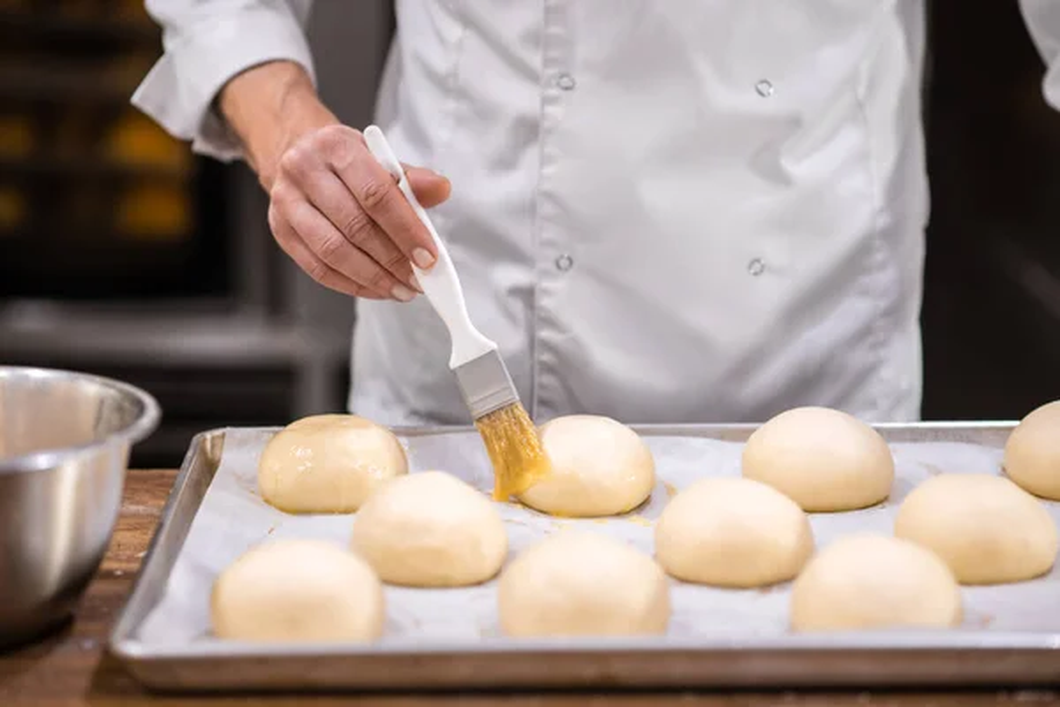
(1) The pastry brush is how far from the camera in mm?
Solution: About 1142mm
(2) What's the z-distance of the dough ball seen at x=297, y=596 from the camera in mm?
Solution: About 985mm
(3) Of pixel x=670, y=131 and pixel x=27, y=601, which lies nearer to the camera?
Solution: Pixel x=27, y=601
(4) Are the camera and the white brush handle separated by more than 2400mm?
Solution: No
(5) What's the camera's distance to pixel x=813, y=250 in mm?
Solution: About 1291mm
(6) how far away is pixel x=543, y=449 from the camera in this shot
(in mm)
Solution: About 1171mm
